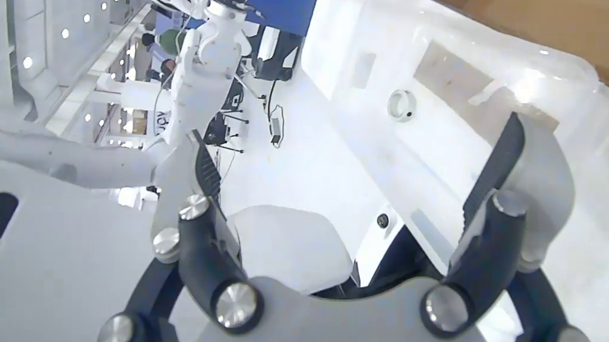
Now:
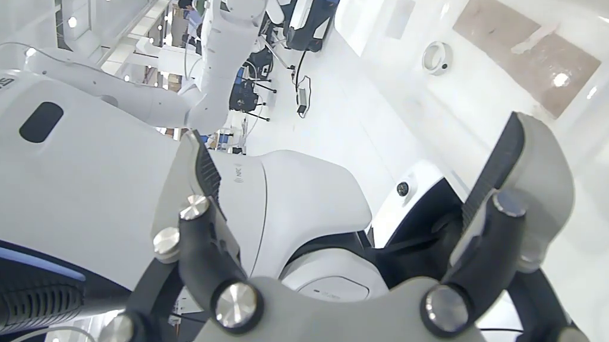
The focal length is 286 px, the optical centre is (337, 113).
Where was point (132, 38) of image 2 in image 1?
[92, 75]
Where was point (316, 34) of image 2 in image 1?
[285, 64]
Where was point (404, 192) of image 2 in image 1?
[384, 224]
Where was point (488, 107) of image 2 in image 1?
[453, 156]
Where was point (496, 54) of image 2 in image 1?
[455, 105]
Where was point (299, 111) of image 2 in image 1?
[273, 142]
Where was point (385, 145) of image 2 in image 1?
[362, 171]
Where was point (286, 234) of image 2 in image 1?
hidden
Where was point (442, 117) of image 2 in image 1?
[411, 163]
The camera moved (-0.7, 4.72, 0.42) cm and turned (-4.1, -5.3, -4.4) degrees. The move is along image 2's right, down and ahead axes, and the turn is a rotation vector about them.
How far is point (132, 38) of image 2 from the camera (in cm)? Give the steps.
In image 1: (92, 75)
Lens distortion: too large to triangulate
Depth ≈ 517.9 cm
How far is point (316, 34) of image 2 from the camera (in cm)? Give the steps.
In image 1: (285, 64)
Lens distortion: small
With the camera's turn undone = (285, 64) rotated by (4.1, 5.3, 4.4) degrees = (316, 40)
Shift in y = 40 - 34 = 6 px, too small to triangulate
Depth ≈ 257.1 cm
